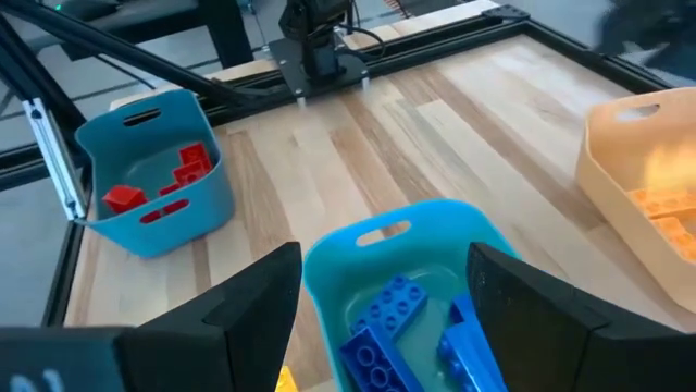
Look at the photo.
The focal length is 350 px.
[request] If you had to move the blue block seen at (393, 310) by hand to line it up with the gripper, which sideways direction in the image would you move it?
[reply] Left
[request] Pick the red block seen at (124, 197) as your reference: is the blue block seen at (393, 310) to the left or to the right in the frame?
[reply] Right
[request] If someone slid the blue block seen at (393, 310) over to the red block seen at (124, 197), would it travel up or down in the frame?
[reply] Up
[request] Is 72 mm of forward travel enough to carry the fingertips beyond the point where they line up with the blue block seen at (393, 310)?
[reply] No
